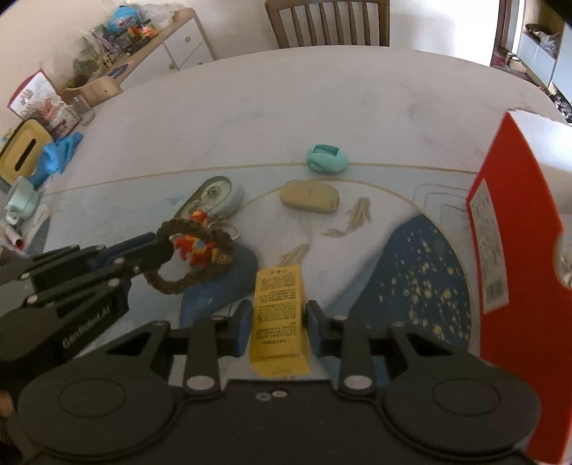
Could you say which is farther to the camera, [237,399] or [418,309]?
[418,309]

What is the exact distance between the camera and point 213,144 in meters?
0.309

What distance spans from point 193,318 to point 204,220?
0.088 metres

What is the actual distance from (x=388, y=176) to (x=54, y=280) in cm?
29.2

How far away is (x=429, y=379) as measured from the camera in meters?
0.051

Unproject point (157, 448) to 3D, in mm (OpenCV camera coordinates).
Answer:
(-22, 36, 33)

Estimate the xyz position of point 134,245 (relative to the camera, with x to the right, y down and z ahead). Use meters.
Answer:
(-0.102, 0.001, 0.166)

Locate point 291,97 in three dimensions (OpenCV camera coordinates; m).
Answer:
(0.013, -0.196, 0.319)

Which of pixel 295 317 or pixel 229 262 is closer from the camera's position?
pixel 295 317

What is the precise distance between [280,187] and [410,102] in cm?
20.6

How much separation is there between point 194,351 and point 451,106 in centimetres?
37.4

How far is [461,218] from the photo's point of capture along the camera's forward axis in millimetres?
200

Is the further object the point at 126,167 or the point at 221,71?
the point at 221,71

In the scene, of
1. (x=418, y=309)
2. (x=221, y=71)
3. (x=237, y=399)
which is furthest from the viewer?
(x=221, y=71)

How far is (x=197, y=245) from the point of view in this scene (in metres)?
0.225

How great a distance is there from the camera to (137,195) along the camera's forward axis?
0.306m

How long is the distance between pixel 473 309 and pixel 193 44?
3.908 ft

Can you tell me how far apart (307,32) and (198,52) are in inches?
17.81

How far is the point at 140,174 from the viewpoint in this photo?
32.4 centimetres

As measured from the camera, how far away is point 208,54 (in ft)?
3.052

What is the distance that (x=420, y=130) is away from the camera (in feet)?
0.823

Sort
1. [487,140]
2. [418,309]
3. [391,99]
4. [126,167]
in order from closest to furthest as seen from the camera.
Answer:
1. [418,309]
2. [487,140]
3. [391,99]
4. [126,167]

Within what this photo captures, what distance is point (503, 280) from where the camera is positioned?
0.441 ft
